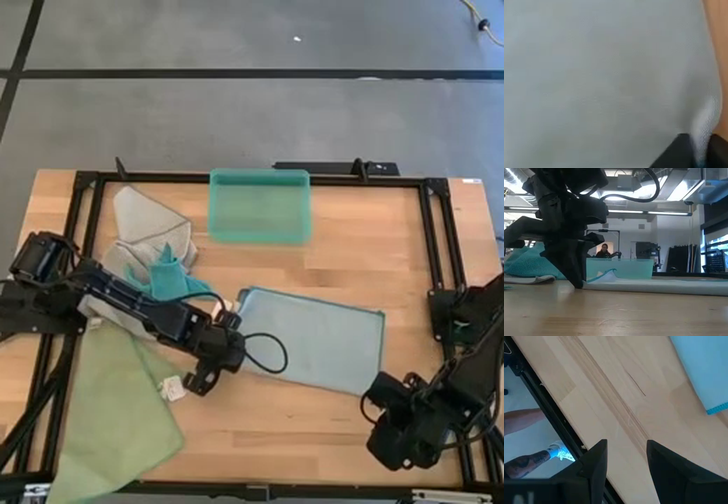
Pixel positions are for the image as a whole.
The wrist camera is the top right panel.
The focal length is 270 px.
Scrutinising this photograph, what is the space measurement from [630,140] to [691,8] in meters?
0.059

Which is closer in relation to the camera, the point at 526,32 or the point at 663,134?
the point at 663,134

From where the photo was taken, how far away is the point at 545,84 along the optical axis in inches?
4.95

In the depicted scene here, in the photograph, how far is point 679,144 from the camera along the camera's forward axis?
89 millimetres

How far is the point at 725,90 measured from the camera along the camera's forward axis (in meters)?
0.099

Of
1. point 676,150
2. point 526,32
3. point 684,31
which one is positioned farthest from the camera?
point 526,32

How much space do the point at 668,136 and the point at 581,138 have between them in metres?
0.037

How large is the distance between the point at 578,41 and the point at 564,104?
0.028 meters

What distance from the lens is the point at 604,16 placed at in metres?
0.119

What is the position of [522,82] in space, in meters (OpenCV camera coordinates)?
(-0.039, 0.000, 0.129)

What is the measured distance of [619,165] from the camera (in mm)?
113

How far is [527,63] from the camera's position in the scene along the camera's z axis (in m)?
0.129

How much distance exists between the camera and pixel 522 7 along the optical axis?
0.131m

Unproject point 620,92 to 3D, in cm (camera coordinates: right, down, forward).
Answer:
(0.2, 0.4, 11.5)

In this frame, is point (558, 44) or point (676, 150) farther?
point (558, 44)

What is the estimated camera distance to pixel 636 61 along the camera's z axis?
0.372 ft
